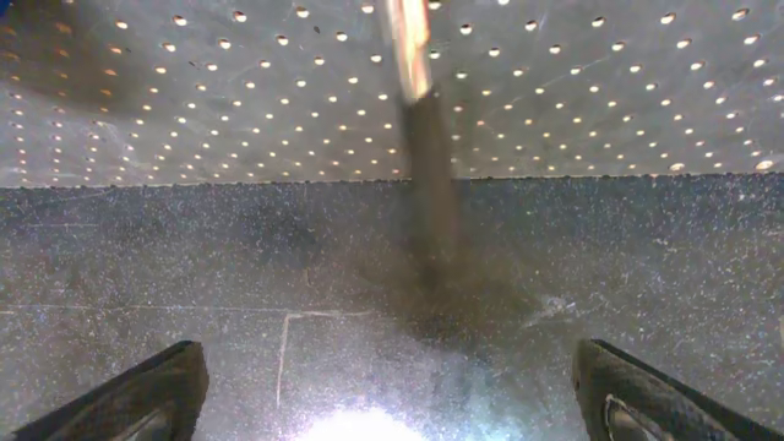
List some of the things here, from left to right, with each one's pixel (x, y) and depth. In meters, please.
- perforated metal plate: [96, 92], 0.208 m
- blurry brown stick: [428, 146], 0.244 m

